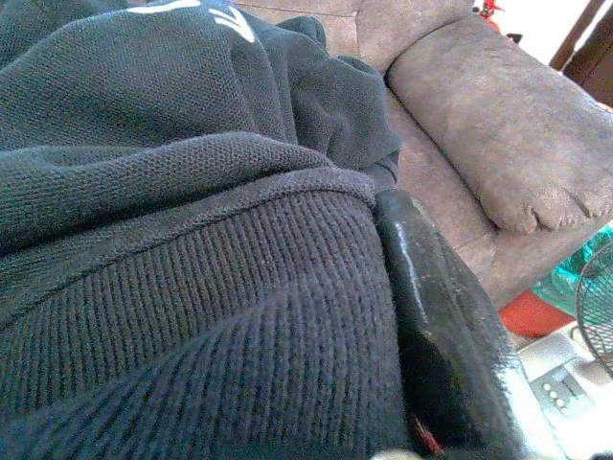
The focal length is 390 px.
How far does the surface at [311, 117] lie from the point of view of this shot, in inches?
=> 5.3
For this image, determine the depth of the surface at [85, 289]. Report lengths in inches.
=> 2.5
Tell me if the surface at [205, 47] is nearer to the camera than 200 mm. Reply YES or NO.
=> YES.
